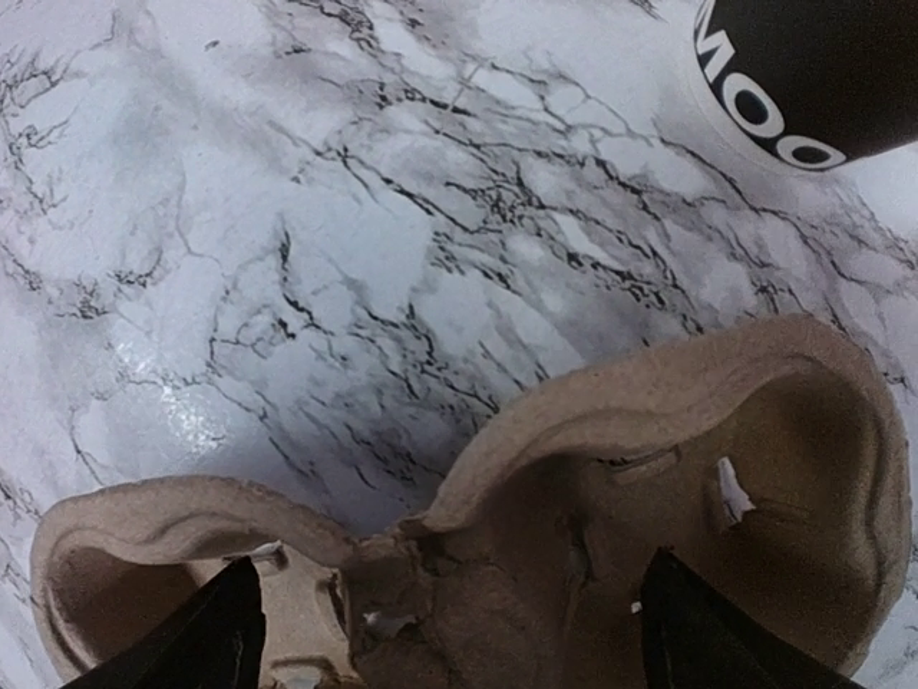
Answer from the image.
Could you work out how far sideways the hand has to go to line up with the brown pulp cup carrier at (505, 587)? Reply in plain English. 10 millimeters right to line up with the brown pulp cup carrier at (505, 587).
